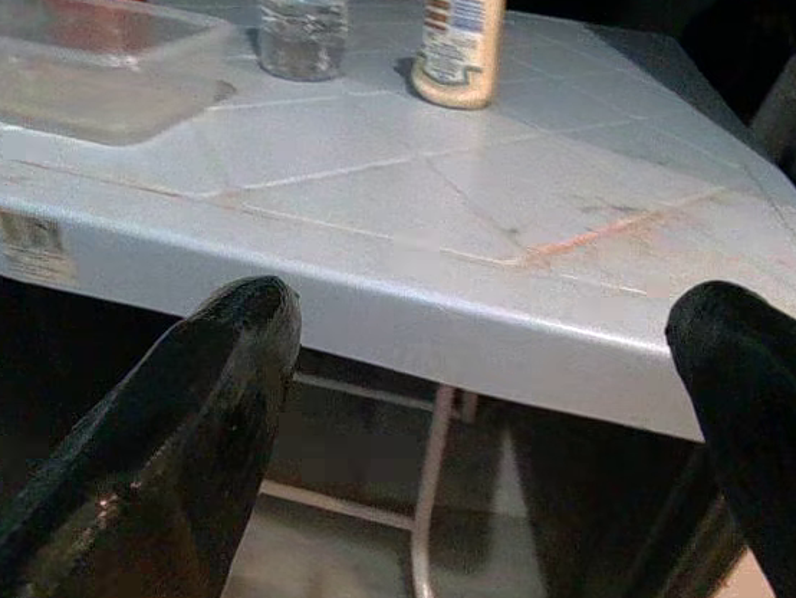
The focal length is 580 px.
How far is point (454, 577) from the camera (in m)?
0.833
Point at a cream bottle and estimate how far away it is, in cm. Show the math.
Pixel: (463, 16)
Endpoints: (424, 12), (502, 22)
Size in pixels = sqrt((502 - 424)**2 + (22 - 12)**2) = 79 px
Physical size ~ 5.2 cm
Distance from the camera = focal length * physical size / size in pixels = 580 * 5.2 / 79 = 38.2 cm
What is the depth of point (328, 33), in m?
0.405
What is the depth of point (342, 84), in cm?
41.7
